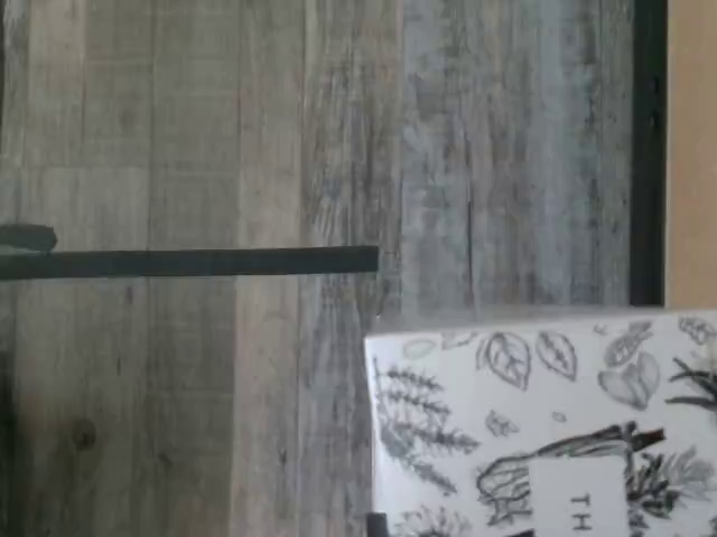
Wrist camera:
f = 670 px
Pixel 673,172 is 73 millimetres above the floor.
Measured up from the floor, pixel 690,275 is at 73 millimetres.
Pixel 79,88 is 0 millimetres above the floor.
